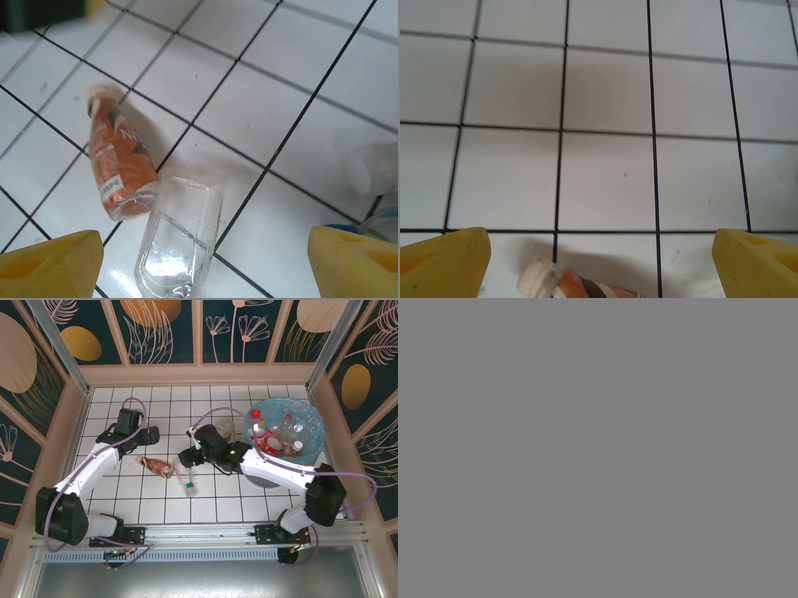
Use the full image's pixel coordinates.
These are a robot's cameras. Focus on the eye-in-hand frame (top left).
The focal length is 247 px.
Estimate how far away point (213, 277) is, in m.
0.233
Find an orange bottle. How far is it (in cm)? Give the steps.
Position in the image: (118, 161)
Endpoints: (90, 159), (142, 142)
Apparent size = sqrt((142 - 90)^2 + (159 - 142)^2) = 55 px
Real size: about 5.4 cm
Distance = focal length * real size / apparent size = 247 * 5.4 / 55 = 24.3 cm
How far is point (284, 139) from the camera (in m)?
0.260
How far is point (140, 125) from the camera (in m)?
0.300
